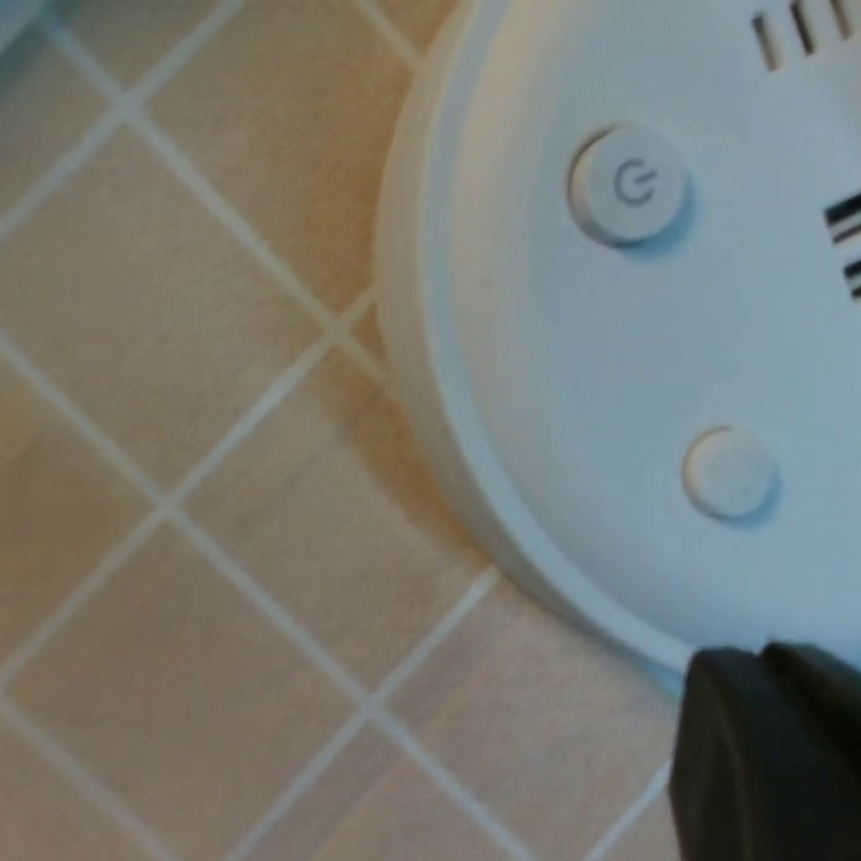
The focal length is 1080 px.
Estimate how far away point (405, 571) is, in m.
0.178
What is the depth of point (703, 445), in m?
0.153
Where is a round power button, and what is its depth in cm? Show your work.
Position in the image: (628, 193)
Opposite edges: (584, 230), (670, 145)
Size in pixels = sqrt((670 - 584)^2 + (230 - 145)^2) = 121 px
Real size: about 1.7 cm
Distance from the camera = focal length * real size / size in pixels = 1080 * 1.7 / 121 = 15.2 cm
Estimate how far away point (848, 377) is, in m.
0.157
